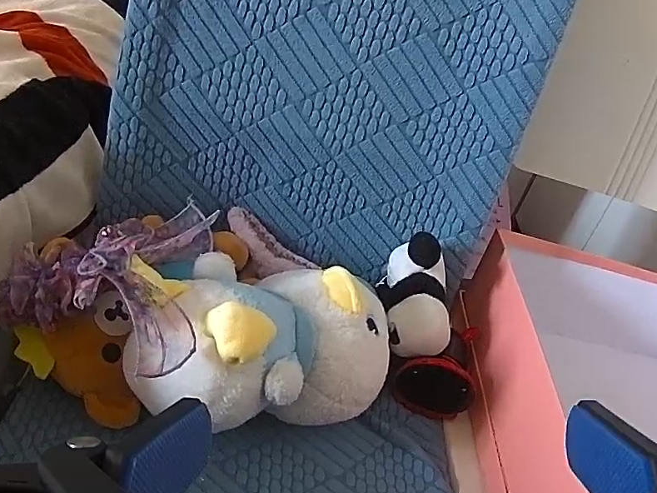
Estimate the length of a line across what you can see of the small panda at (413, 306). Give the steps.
Actual span ≈ 10.4 cm
Edges: (407, 242), (418, 355)
Span in the image = √((418 - 407)² + (355 - 242)²) = 114 px
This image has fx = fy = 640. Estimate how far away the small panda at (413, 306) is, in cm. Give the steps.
Depth = focal length × actual span / span in the image = 640 × 10.4 / 114 = 58.4 cm
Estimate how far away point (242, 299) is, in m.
0.417
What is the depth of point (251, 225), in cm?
60.0
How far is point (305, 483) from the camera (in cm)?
41.5
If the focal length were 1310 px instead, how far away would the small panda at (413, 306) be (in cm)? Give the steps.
Depth = focal length × actual span / span in the image = 1310 × 10.4 / 114 = 119.5 cm
